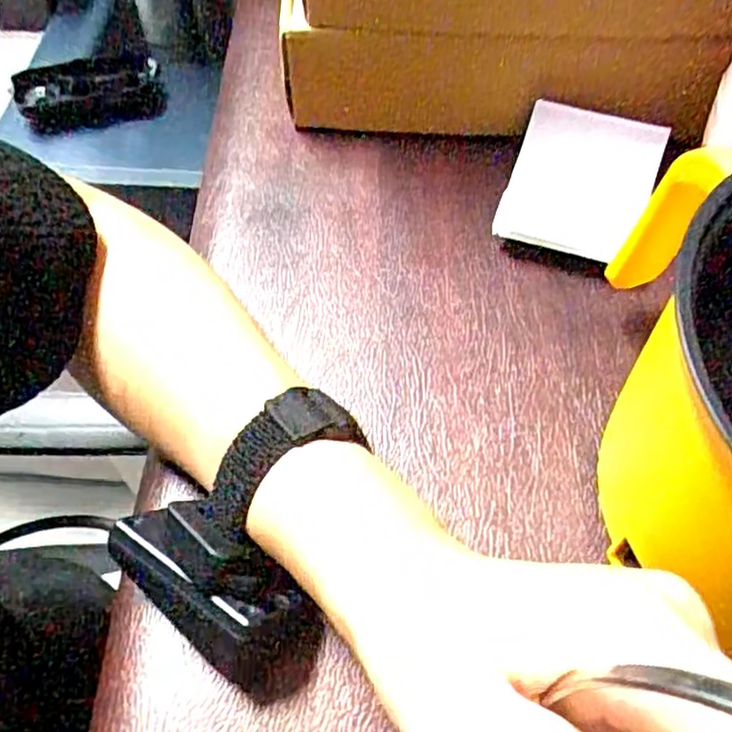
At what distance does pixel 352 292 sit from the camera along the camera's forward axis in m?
0.362

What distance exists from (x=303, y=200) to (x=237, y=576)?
9.06 inches

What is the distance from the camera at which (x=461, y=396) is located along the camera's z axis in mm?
327

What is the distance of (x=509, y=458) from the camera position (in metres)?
0.309

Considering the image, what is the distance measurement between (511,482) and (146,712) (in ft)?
0.548

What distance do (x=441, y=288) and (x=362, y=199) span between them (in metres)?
0.075

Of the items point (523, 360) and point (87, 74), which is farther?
point (87, 74)

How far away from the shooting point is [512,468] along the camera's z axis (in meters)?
0.306

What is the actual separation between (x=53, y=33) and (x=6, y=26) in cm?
5.8

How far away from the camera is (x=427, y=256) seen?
0.378 meters

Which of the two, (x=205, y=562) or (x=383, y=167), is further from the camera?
(x=383, y=167)

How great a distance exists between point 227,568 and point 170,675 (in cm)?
5.6

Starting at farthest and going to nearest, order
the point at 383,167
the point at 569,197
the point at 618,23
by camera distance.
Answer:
the point at 618,23
the point at 383,167
the point at 569,197

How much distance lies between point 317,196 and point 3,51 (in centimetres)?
44.8

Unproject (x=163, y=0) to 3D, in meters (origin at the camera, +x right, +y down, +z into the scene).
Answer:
(-0.166, -0.300, 0.579)

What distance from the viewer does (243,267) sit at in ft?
1.215

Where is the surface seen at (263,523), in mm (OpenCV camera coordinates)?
(-33, 50, 225)

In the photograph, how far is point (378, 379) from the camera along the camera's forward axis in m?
0.333

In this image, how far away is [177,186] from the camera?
55.0 cm

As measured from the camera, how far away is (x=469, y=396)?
1.073 feet

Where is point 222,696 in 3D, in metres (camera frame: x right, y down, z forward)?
(-0.052, 0.120, 0.257)

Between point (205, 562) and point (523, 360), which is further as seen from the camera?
point (523, 360)

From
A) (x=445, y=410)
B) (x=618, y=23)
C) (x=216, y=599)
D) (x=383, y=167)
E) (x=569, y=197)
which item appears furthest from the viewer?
(x=618, y=23)
